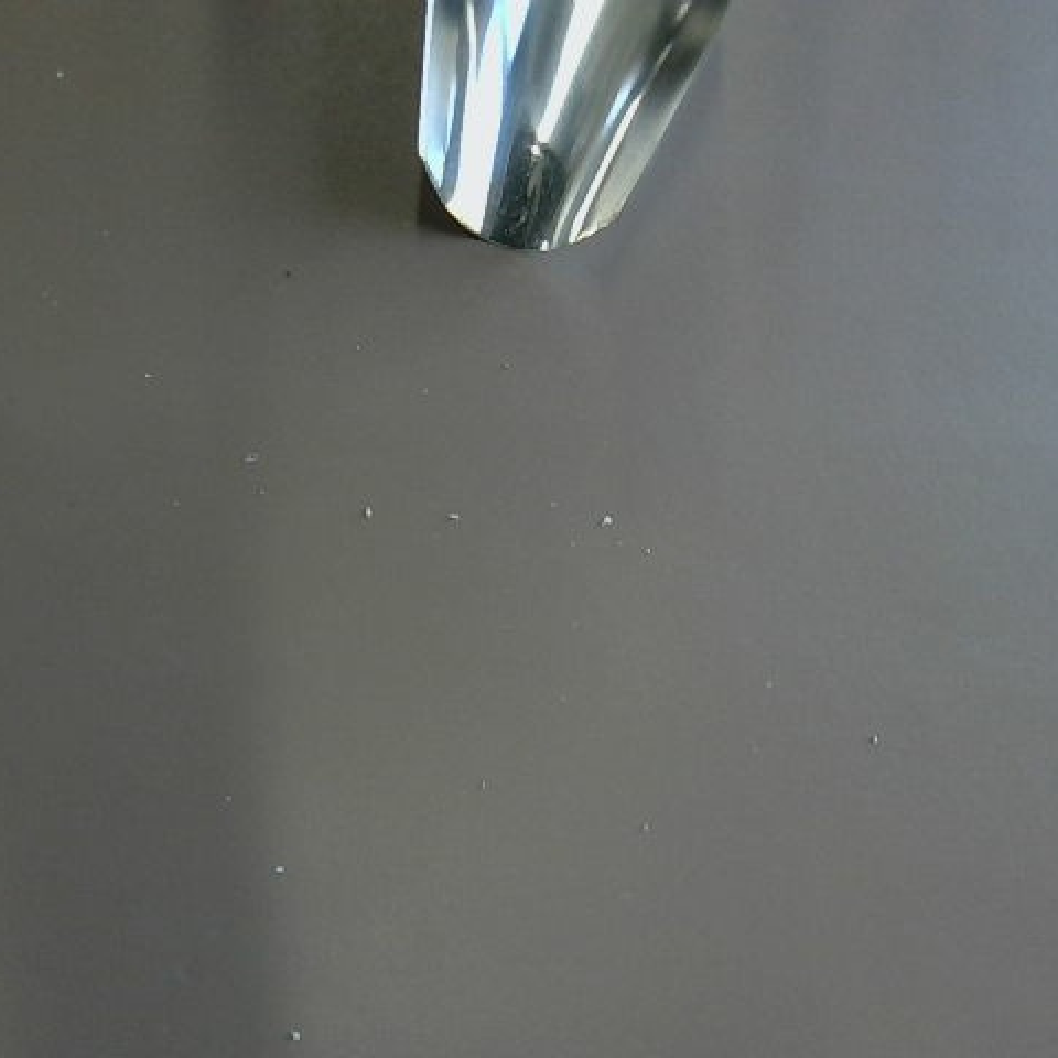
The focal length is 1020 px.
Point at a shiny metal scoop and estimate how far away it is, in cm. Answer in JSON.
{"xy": [552, 98], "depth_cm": 32.8}
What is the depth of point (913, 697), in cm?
35.9
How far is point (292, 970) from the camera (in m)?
0.34
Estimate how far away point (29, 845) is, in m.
0.34
